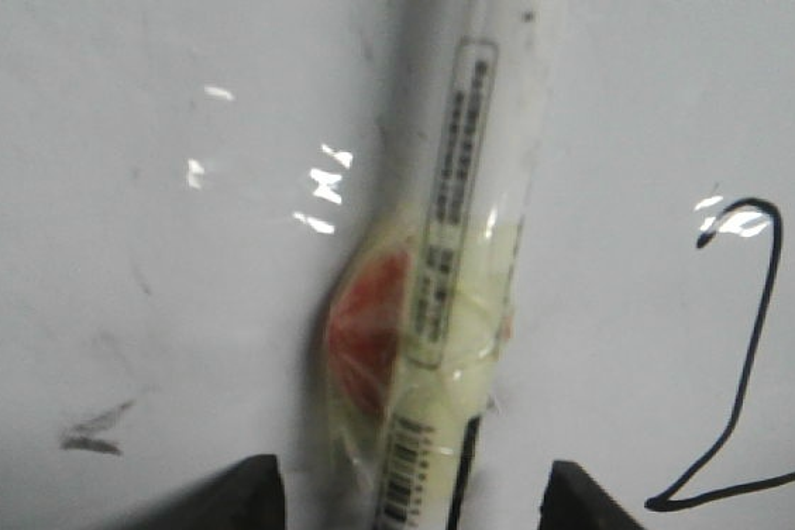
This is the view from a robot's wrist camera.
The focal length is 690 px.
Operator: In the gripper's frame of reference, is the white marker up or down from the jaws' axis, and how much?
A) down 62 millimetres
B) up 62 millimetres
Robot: B) up 62 millimetres
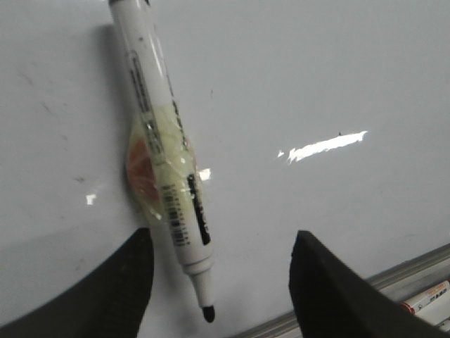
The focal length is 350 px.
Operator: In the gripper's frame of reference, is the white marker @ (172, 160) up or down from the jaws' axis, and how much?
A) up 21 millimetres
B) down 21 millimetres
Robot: A) up 21 millimetres
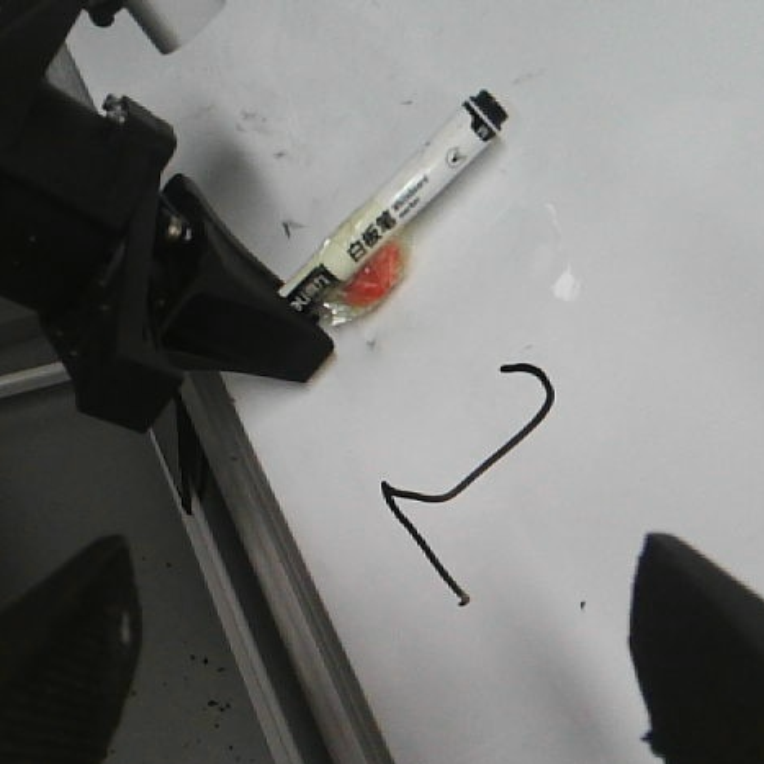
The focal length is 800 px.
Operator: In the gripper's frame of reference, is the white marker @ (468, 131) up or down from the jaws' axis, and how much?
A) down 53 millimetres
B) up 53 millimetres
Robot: B) up 53 millimetres
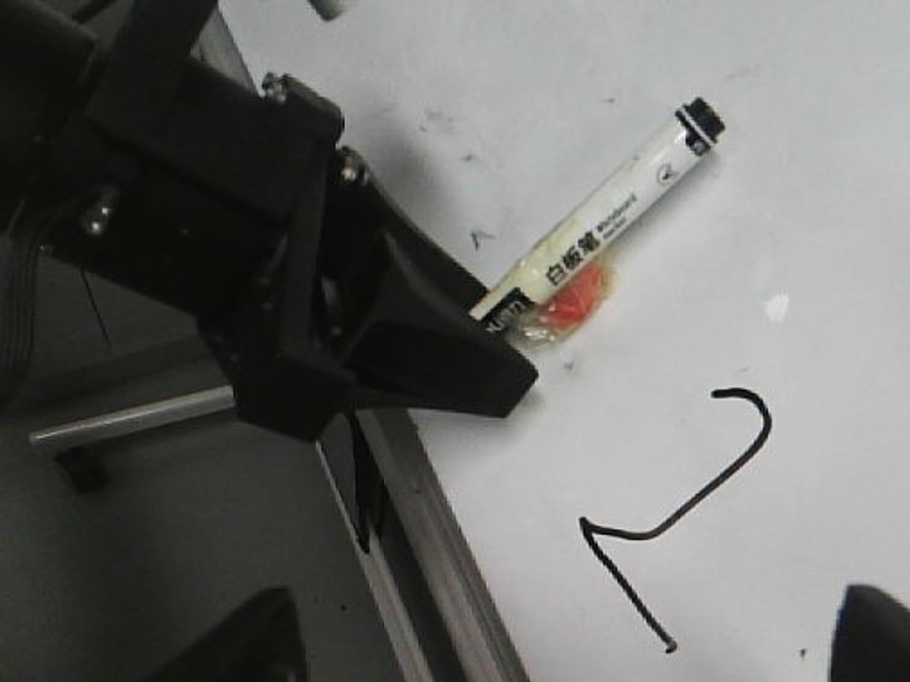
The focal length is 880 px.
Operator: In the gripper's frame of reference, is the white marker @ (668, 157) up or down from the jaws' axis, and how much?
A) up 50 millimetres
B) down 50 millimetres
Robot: A) up 50 millimetres
